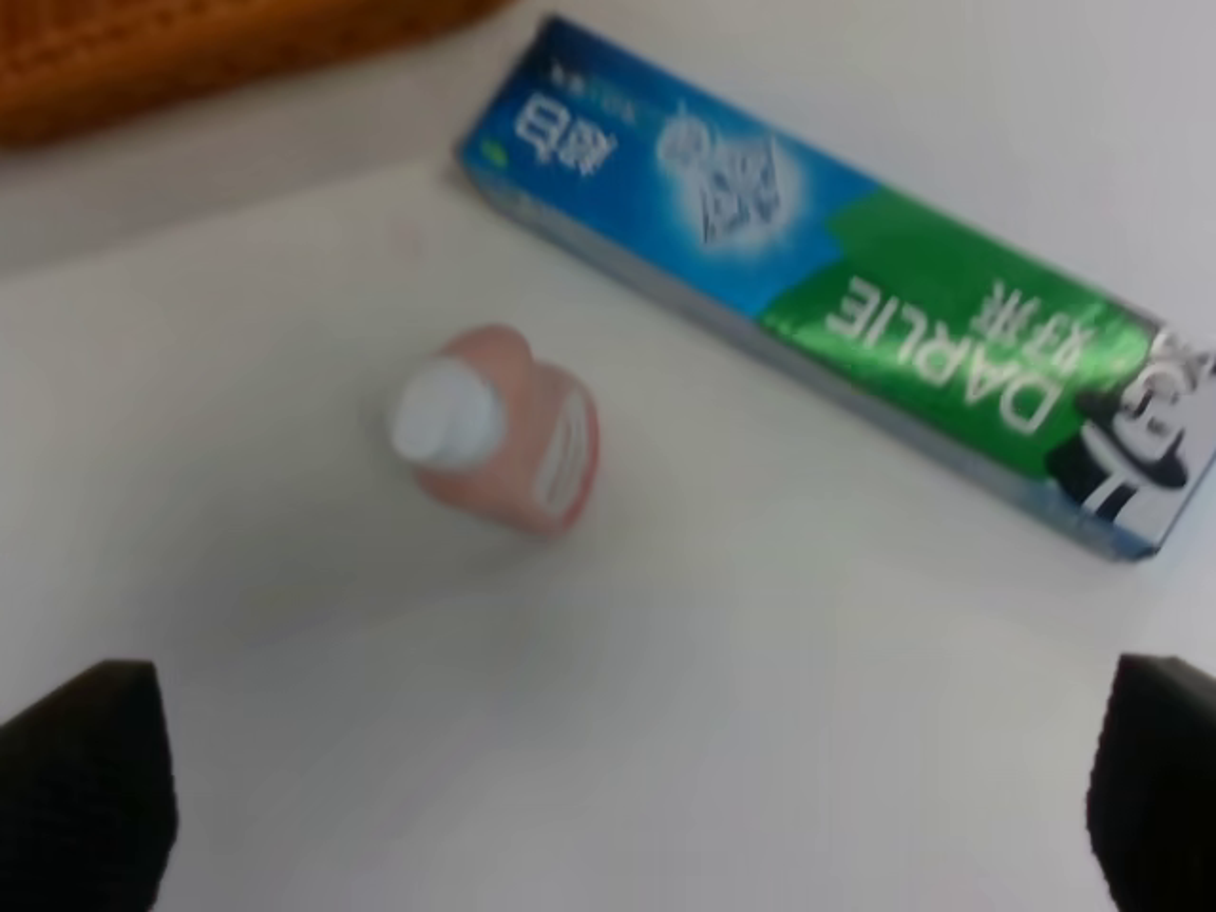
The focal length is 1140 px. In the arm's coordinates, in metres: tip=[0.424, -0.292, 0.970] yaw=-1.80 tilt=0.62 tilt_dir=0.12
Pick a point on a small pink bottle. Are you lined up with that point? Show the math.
Small pink bottle: at (496, 428)
Where the gripper would land if lowered vertically: (810, 705)
Gap right in the image ≈ -0.069 m
Gap up in the image ≈ 0.069 m
Image right, in the arm's axes = (cos(yaw), sin(yaw)) = (cos(-1.80), sin(-1.80)) = (-0.227, -0.974)
Image up, in the arm's axes = (-sin(yaw), cos(yaw)) = (0.974, -0.227)
Move = gap right · image right + gap up · image up = -0.069 · (-0.227, -0.974) + 0.069 · (0.974, -0.227) = (0.083, 0.052) m
Target = tip + move = (0.424, -0.292) + (0.083, 0.052) = (0.507, -0.240) m
Distance to move = √(0.083² + 0.052²) = 0.098 m
Lined up (within 0.02 m)? 0.098 ≥ 0.02, so no
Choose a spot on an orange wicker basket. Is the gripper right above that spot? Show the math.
Orange wicker basket: at (86, 65)
Where the gripper would land if lowered vertically: (810, 705)
Gap right in the image ≈ -0.193 m
Gap up in the image ≈ 0.183 m
Image right, in the arm's axes = (cos(yaw), sin(yaw)) = (cos(-1.80), sin(-1.80)) = (-0.227, -0.974)
Image up, in the arm's axes = (-sin(yaw), cos(yaw)) = (0.974, -0.227)
Move = gap right · image right + gap up · image up = -0.193 · (-0.227, -0.974) + 0.183 · (0.974, -0.227) = (0.222, 0.146) m
Target = tip + move = (0.424, -0.292) + (0.222, 0.146) = (0.646, -0.146) m
Distance to move = √(0.222² + 0.146²) = 0.266 m
Lined up (within 0.02 m)? 0.266 ≥ 0.02, so no
